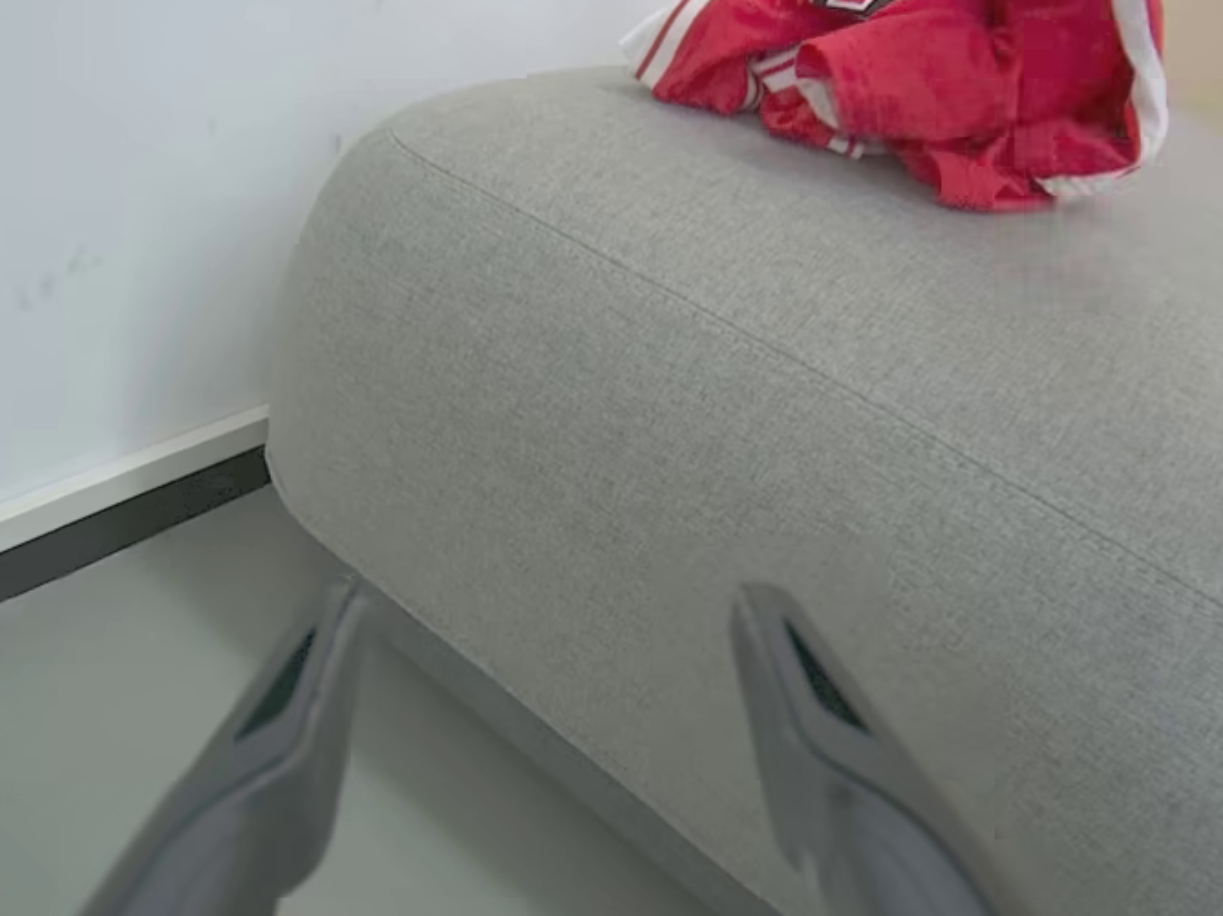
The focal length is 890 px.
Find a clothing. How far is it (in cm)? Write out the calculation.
Pixel: (953, 52)
Endpoints: (637, 27), (1159, 27)
Span in the image = 1159 - 637 = 522 px
Physical span ≈ 22.6 cm
Depth = focal length * physical span / span in the image = 890 * 22.6 / 522 = 38.5 cm
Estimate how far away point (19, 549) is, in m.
0.552
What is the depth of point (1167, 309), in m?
0.371
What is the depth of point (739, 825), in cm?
40.0
